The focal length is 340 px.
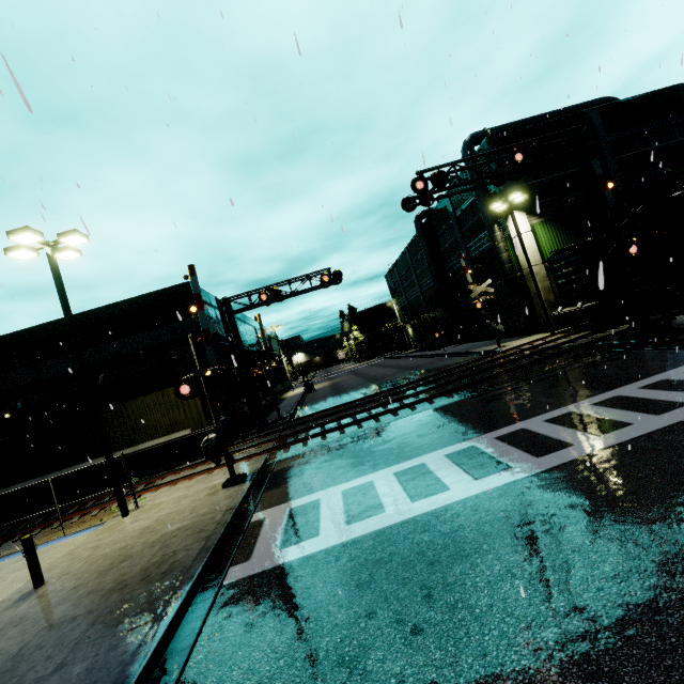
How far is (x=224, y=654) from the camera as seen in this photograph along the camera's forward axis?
14.7 feet

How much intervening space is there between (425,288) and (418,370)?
20.3m

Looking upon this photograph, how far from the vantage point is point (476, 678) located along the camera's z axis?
322 centimetres

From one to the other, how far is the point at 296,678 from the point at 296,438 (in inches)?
483

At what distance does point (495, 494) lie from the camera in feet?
20.6

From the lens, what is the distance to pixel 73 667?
187 inches

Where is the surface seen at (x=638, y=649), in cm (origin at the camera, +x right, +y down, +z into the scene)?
(263, 273, 303)

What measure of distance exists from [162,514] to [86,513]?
6.27 metres

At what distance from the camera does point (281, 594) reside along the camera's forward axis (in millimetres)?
5336

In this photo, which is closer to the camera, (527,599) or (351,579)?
(527,599)

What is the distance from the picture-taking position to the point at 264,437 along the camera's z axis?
18.5 metres

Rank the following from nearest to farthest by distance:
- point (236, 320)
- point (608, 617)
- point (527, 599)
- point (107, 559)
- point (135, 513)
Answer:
point (608, 617), point (527, 599), point (107, 559), point (135, 513), point (236, 320)

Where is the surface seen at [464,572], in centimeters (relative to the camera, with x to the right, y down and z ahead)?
(165, 310, 460)

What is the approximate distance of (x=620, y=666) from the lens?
2.95 m

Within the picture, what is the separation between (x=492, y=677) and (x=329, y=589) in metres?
2.55

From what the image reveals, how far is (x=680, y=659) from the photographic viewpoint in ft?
9.37

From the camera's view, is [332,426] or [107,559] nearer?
[107,559]

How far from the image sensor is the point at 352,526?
674cm

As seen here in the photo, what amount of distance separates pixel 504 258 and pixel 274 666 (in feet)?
88.6

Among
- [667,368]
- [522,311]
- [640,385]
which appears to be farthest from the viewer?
[522,311]

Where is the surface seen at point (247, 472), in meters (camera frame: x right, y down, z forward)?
(-3.40, 4.70, 12.28)

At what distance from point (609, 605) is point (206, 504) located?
9.64m
